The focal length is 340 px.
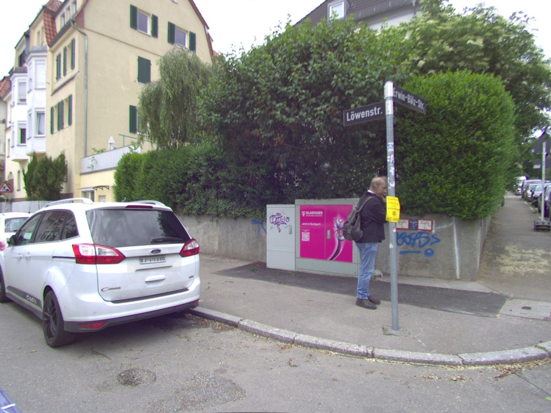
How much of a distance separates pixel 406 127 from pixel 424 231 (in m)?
1.89

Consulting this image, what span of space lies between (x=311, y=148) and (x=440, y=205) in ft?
8.14

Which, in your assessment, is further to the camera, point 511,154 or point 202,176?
point 202,176

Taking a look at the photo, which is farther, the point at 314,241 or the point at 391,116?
the point at 314,241

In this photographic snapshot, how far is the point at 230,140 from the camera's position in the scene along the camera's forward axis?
7.88 meters

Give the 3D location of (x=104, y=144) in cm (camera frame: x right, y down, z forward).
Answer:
(-1031, -362, 2007)

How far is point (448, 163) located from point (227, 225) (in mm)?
5478

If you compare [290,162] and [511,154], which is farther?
[290,162]

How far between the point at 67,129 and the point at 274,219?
695 inches

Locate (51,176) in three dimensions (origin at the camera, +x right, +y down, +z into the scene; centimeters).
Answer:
(-1232, -160, 1810)

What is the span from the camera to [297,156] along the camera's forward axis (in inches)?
298

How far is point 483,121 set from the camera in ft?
19.4

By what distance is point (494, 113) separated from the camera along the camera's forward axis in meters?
5.83

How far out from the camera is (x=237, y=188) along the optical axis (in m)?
9.21

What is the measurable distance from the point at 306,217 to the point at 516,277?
380 centimetres

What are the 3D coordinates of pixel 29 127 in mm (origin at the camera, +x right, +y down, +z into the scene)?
(-17532, -5472, 23363)

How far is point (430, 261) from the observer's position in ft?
21.3

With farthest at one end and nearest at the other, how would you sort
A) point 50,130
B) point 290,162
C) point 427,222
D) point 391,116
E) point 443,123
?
point 50,130, point 290,162, point 427,222, point 443,123, point 391,116

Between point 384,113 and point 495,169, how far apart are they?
2.90 metres

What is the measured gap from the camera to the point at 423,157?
6364 millimetres

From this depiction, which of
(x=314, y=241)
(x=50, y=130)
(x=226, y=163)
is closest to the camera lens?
(x=314, y=241)

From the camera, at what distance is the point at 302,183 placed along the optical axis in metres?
8.20

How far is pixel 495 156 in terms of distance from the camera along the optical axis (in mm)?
5902
